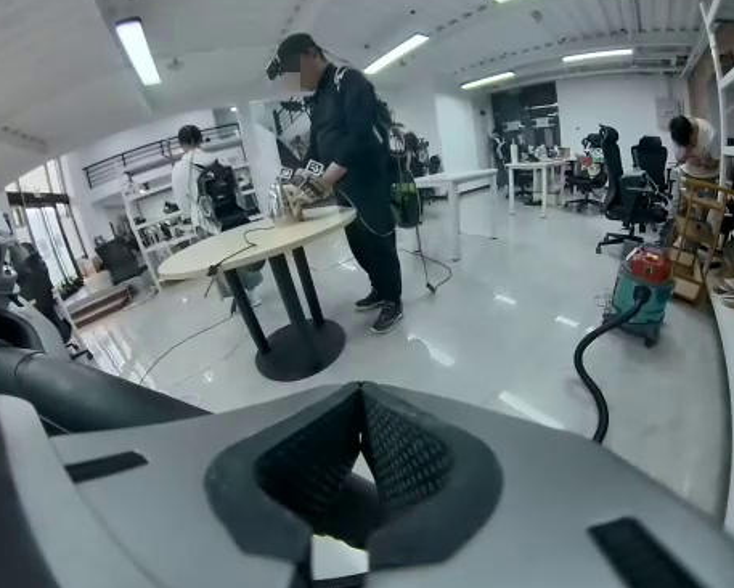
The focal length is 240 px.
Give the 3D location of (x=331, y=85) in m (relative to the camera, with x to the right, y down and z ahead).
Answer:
(-0.161, -0.951, 0.884)

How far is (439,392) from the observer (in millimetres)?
1041

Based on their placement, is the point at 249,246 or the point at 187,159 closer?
the point at 249,246

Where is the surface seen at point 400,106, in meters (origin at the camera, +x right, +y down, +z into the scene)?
(0.830, -4.433, 4.814)

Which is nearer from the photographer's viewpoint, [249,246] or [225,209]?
[249,246]

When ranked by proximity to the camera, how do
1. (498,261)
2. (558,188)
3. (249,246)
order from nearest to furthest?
(249,246)
(498,261)
(558,188)

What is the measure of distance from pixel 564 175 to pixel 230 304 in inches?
203.34

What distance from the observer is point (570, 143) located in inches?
156.05

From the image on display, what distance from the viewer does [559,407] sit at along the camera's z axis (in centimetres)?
80.6

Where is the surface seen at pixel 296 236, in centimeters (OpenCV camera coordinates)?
(-26.1, -20.7, 85.9)

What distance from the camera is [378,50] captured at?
271.5 centimetres

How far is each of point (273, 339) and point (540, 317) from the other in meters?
1.689

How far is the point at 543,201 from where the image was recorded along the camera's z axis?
277.0 centimetres

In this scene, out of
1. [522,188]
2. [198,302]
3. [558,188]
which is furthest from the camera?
[522,188]

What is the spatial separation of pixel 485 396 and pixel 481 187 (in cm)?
592.8

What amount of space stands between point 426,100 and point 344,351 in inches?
216.41

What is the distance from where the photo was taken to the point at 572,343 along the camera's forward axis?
3.473ft

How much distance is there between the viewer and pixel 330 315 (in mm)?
1773

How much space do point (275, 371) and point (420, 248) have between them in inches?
77.22

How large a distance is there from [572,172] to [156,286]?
7.106 metres

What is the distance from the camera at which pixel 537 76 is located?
11.559 feet

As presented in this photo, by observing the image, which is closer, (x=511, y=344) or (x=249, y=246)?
(x=249, y=246)

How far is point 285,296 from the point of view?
3.545 ft
